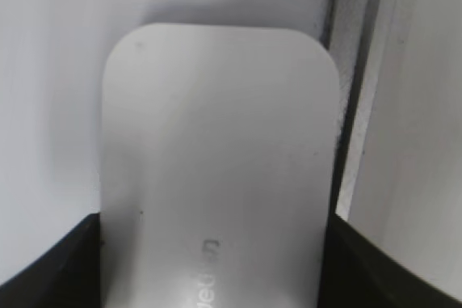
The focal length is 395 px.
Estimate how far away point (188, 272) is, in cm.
10.4
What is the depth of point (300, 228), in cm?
10.4
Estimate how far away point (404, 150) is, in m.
0.152
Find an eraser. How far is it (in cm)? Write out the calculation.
Pixel: (214, 192)
Edges: (101, 192), (328, 195)
Apparent size = sqrt((328 - 101)^2 + (195 - 192)^2) = 227 px
True size: about 5.9 cm
Depth = focal length * true size / apparent size = 395 * 5.9 / 227 = 10.3 cm
